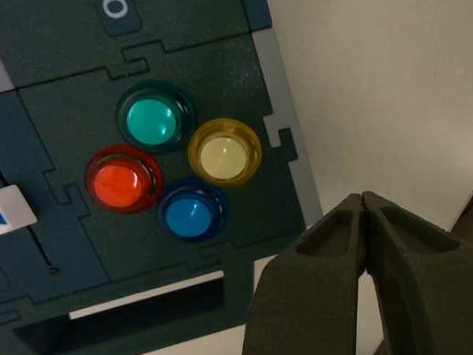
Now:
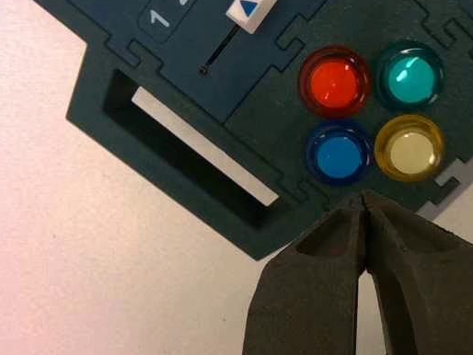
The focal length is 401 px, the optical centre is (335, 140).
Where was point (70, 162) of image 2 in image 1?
out of view
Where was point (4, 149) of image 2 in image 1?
out of view
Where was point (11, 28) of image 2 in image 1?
out of view
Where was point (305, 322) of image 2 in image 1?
on the gripper
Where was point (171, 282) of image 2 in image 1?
out of view
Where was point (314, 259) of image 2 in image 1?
on the gripper
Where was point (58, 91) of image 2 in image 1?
out of view
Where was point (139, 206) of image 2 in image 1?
out of view
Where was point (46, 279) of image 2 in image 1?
out of view
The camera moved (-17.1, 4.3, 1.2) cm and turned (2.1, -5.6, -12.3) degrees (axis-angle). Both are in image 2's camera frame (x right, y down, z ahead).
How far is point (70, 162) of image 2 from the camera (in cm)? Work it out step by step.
Match in image 1: out of view, so can't triangulate
Depth ≈ 28.3 cm
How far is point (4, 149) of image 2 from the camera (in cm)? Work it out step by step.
Match in image 1: out of view, so can't triangulate
Depth ≈ 28.0 cm
